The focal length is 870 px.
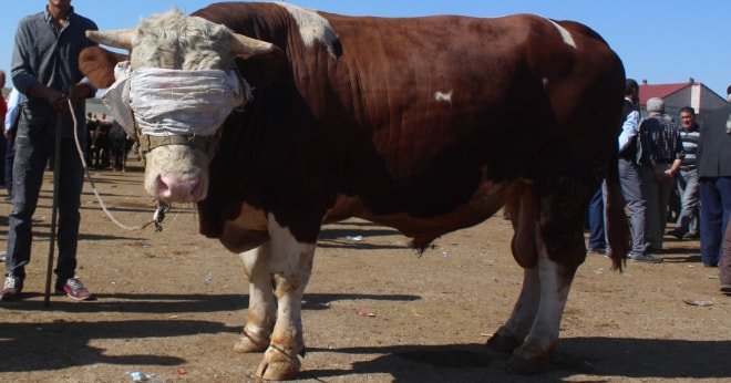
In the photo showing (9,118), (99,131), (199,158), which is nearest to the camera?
(199,158)

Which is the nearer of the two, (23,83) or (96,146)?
(23,83)

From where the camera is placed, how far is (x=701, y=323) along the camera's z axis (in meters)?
7.27

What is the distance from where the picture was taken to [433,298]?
7.71m

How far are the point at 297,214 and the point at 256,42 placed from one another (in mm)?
988

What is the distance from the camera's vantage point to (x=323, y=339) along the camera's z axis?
19.7 ft

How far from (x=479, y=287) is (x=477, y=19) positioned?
3354 mm

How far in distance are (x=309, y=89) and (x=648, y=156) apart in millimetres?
7488

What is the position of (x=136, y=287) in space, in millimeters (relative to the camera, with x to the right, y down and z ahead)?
(-1997, 837, 7586)

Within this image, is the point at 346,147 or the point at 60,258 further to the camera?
the point at 60,258

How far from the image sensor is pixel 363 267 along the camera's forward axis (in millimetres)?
9266

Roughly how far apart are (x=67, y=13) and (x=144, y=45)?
2.65 meters

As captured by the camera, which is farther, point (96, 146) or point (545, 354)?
point (96, 146)

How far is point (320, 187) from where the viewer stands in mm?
4992

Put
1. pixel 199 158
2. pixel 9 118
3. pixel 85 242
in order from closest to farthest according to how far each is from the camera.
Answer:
pixel 199 158 → pixel 85 242 → pixel 9 118

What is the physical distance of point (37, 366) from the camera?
198 inches

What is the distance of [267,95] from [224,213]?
2.44 feet

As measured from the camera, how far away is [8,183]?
12492 mm

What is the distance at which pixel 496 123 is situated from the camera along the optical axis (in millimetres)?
5484

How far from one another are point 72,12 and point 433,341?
375 cm

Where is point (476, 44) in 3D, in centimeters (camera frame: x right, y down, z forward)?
(71, -94, 557)

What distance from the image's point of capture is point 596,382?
537cm

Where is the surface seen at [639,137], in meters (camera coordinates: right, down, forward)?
(3.59, -0.70, 11.39)
